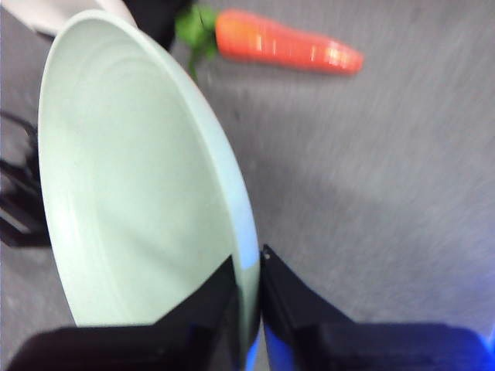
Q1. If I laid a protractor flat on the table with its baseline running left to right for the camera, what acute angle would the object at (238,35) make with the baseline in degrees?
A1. 15°.

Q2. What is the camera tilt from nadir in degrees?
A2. 23°.

